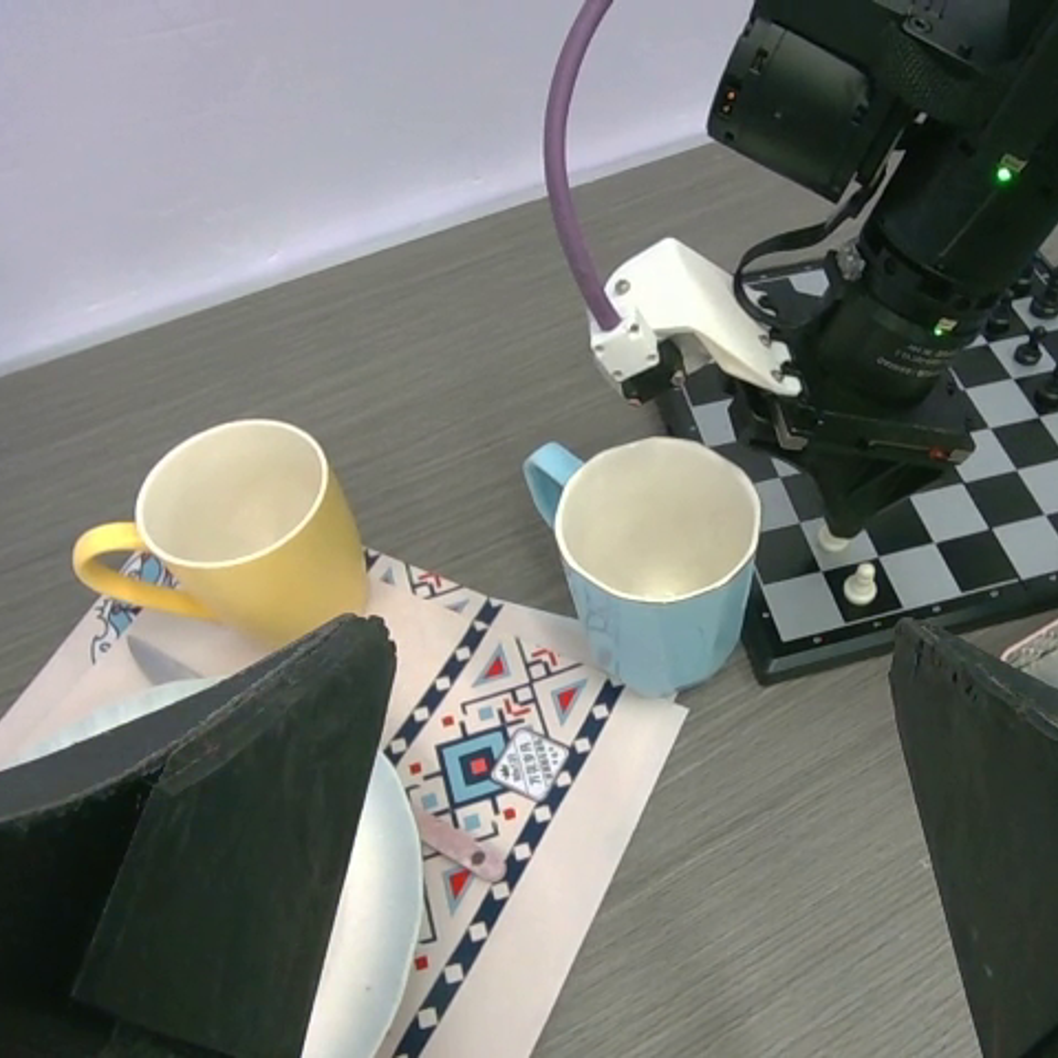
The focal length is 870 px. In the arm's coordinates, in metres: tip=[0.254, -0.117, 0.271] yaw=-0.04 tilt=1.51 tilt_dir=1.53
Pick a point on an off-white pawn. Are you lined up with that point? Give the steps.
Off-white pawn: pixel (860, 589)
Spot straight below the gripper: (667, 944)
Error right in the picture: about 0.098 m
Error up in the picture: about 0.156 m
Picture right, in the arm's axes = (cos(yaw), sin(yaw)) = (cos(-0.04), sin(-0.04)) = (0.999, -0.040)
Picture up, in the arm's axes = (-sin(yaw), cos(yaw)) = (0.040, 0.999)
Move = error right * picture right + error up * picture up = 0.098 * (0.999, -0.040) + 0.156 * (0.040, 0.999) = (0.104, 0.152) m
Goal = tip + move = (0.254, -0.117) + (0.104, 0.152) = (0.358, 0.035) m
Length of the move = sqrt(0.104^2 + 0.152^2) = 0.184 m
Lined up (within 0.02 m)? 0.184 >= 0.02, so no
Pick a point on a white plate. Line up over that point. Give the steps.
White plate: pixel (380, 902)
Spot straight below the gripper: (667, 944)
Error right in the picture: about -0.115 m
Error up in the picture: about 0.010 m
Picture right, in the arm's axes = (cos(yaw), sin(yaw)) = (cos(-0.04), sin(-0.04)) = (0.999, -0.040)
Picture up, in the arm's axes = (-sin(yaw), cos(yaw)) = (0.040, 0.999)
Move = error right * picture right + error up * picture up = -0.115 * (0.999, -0.040) + 0.010 * (0.040, 0.999) = (-0.114, 0.015) m
Goal = tip + move = (0.254, -0.117) + (-0.114, 0.015) = (0.140, -0.102) m
Length of the move = sqrt((-0.114)^2 + 0.015^2) = 0.115 m
Lined up before the move (within 0.02 m)? 0.115 >= 0.02, so no
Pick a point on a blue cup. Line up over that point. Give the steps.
Blue cup: pixel (653, 519)
Spot straight below the gripper: (667, 944)
Error right in the picture: about -0.004 m
Error up in the picture: about 0.170 m
Picture right, in the arm's axes = (cos(yaw), sin(yaw)) = (cos(-0.04), sin(-0.04)) = (0.999, -0.040)
Picture up, in the arm's axes = (-sin(yaw), cos(yaw)) = (0.040, 0.999)
Move = error right * picture right + error up * picture up = -0.004 * (0.999, -0.040) + 0.170 * (0.040, 0.999) = (0.003, 0.170) m
Goal = tip + move = (0.254, -0.117) + (0.003, 0.170) = (0.257, 0.053) m
Length of the move = sqrt(0.003^2 + 0.170^2) = 0.170 m
Lined up before the move (within 0.02 m)? 0.170 >= 0.02, so no
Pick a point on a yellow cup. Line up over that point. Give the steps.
Yellow cup: pixel (243, 508)
Spot straight below the gripper: (667, 944)
Error right in the picture: about -0.203 m
Error up in the picture: about 0.184 m
Picture right, in the arm's axes = (cos(yaw), sin(yaw)) = (cos(-0.04), sin(-0.04)) = (0.999, -0.040)
Picture up, in the arm's axes = (-sin(yaw), cos(yaw)) = (0.040, 0.999)
Move = error right * picture right + error up * picture up = -0.203 * (0.999, -0.040) + 0.184 * (0.040, 0.999) = (-0.195, 0.192) m
Goal = tip + move = (0.254, -0.117) + (-0.195, 0.192) = (0.059, 0.075) m
Length of the move = sqrt((-0.195)^2 + 0.192^2) = 0.274 m
Lined up before the move (within 0.02 m)? 0.274 >= 0.02, so no
